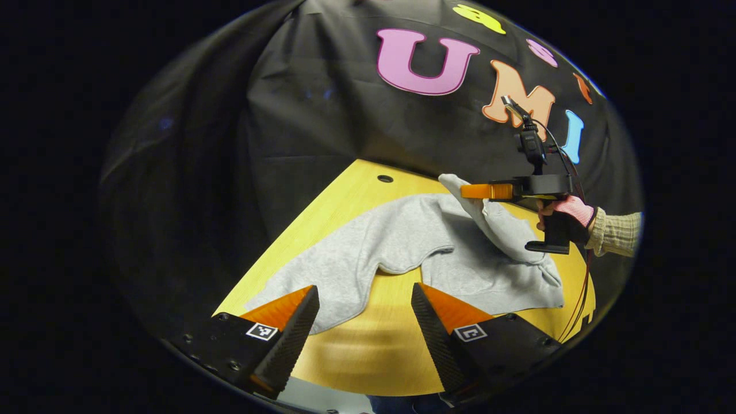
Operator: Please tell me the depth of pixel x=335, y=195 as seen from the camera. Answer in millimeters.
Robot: 463 millimeters.
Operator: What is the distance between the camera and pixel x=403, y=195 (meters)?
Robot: 0.52 meters.
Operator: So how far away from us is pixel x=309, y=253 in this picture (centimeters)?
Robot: 30 centimeters.
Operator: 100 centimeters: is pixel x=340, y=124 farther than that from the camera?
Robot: Nope.
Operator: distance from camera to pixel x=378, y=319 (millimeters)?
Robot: 219 millimeters.
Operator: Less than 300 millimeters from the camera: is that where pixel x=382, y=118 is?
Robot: Nope.
